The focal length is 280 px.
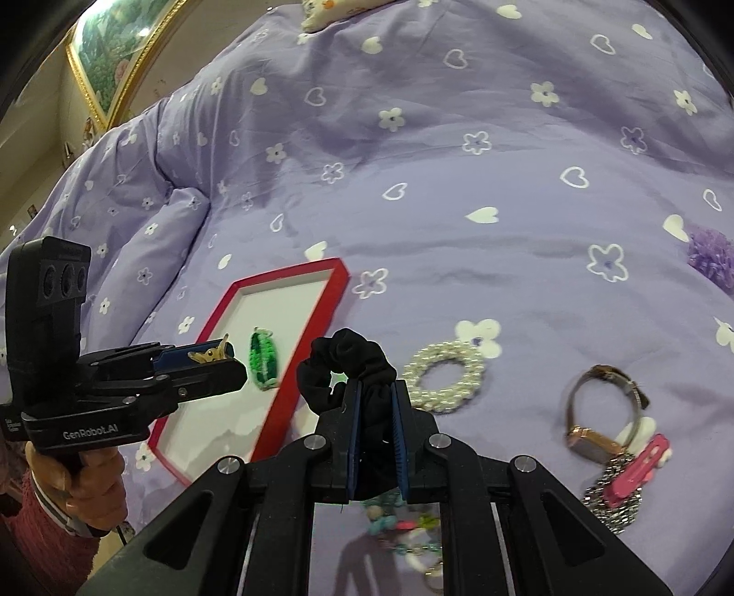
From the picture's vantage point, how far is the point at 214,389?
136 mm

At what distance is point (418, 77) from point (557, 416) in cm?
47.4

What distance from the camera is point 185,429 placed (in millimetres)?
277

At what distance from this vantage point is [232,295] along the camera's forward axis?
0.408m

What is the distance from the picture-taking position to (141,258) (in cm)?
53.5

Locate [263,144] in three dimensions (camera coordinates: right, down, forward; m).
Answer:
(-0.218, -0.340, 0.460)

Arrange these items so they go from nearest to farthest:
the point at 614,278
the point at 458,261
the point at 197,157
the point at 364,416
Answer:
the point at 364,416 → the point at 614,278 → the point at 458,261 → the point at 197,157

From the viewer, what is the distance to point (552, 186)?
0.848 ft

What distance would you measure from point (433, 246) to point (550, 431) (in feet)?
0.699

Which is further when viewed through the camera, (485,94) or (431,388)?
(485,94)

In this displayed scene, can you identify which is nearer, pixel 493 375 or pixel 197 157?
pixel 493 375

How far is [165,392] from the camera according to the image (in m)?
0.109

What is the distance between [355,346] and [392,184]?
32.2 centimetres

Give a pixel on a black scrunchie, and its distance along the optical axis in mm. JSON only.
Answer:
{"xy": [349, 362], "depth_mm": 126}

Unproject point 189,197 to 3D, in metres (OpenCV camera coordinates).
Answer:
(-0.522, -0.333, 0.631)

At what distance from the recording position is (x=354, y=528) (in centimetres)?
14.6

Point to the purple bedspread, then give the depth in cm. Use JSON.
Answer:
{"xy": [458, 161], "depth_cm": 34.0}

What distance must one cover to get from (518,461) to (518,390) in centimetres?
11.6

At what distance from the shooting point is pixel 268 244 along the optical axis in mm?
471
